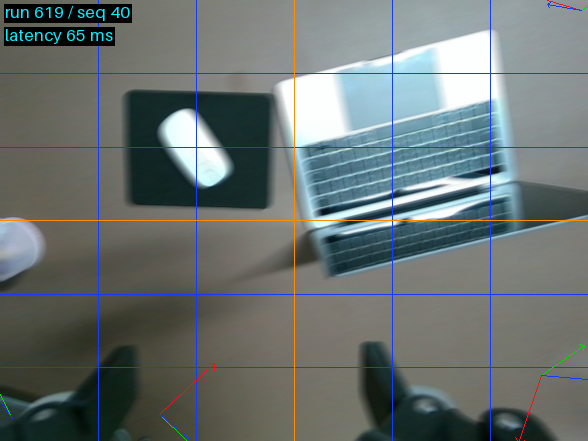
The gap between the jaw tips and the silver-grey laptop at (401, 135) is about 44.1 cm.
